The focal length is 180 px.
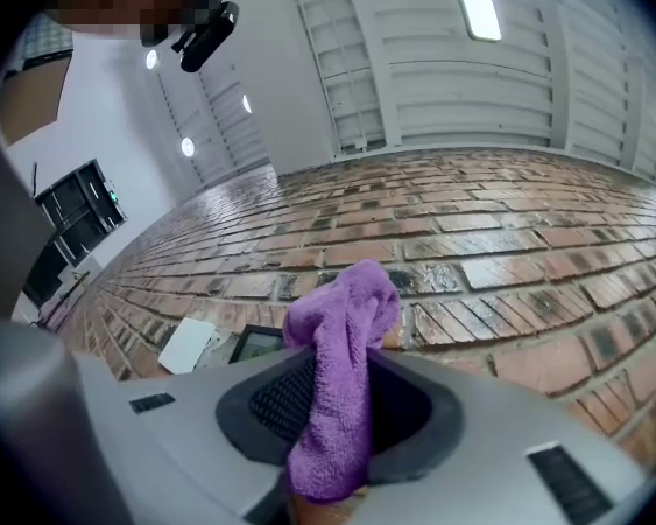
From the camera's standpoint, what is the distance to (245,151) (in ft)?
11.766

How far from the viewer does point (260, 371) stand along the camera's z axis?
0.222 feet

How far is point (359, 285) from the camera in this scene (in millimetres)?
119

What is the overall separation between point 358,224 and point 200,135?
5.531 m

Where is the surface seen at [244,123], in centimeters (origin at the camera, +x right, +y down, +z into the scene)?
(-193.1, -310.8, 316.1)

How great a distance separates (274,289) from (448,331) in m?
0.231

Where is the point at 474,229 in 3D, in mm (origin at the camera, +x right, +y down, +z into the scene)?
(235, -54, 227)

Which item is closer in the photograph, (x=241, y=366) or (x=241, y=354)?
(x=241, y=366)

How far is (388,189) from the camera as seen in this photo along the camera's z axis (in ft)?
1.415

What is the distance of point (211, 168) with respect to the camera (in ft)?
13.065

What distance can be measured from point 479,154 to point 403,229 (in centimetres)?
69.4

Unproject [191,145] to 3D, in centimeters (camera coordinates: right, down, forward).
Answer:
(-368.9, -309.1, 355.3)

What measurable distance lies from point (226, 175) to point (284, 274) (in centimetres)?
491.9

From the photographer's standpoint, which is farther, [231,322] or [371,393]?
[231,322]

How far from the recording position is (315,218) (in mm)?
411

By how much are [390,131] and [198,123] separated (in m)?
5.081

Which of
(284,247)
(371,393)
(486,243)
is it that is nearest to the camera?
(371,393)

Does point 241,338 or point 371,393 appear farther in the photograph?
point 241,338

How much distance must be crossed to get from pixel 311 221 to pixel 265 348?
0.981ft

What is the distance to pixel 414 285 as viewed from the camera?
0.633ft

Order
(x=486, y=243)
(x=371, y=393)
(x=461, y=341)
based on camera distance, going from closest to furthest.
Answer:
(x=371, y=393) → (x=461, y=341) → (x=486, y=243)

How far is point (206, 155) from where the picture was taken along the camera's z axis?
3.755 meters

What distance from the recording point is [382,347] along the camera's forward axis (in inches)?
5.99
